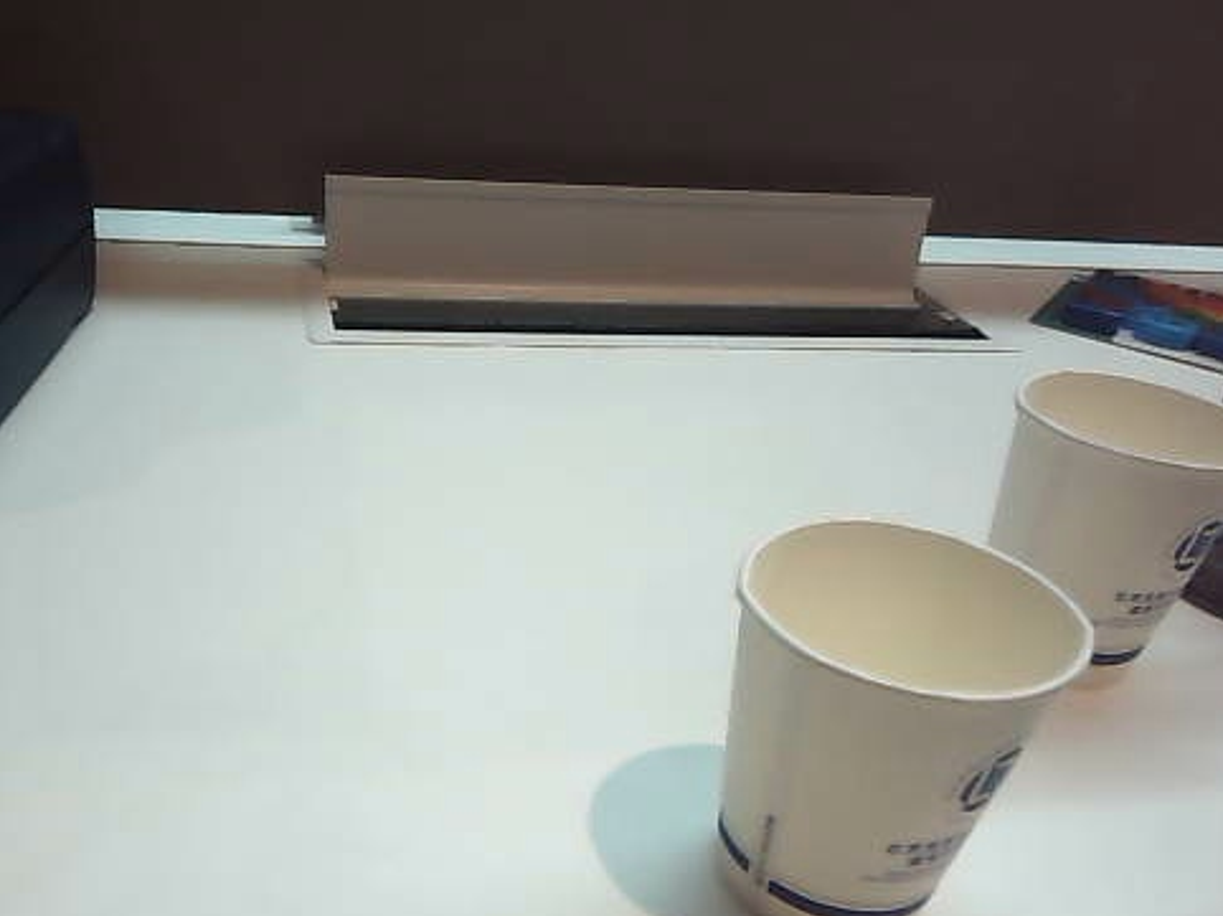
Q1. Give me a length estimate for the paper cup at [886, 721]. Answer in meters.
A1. 0.102

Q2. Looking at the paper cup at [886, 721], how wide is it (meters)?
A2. 0.066

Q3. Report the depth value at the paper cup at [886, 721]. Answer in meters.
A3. 0.234

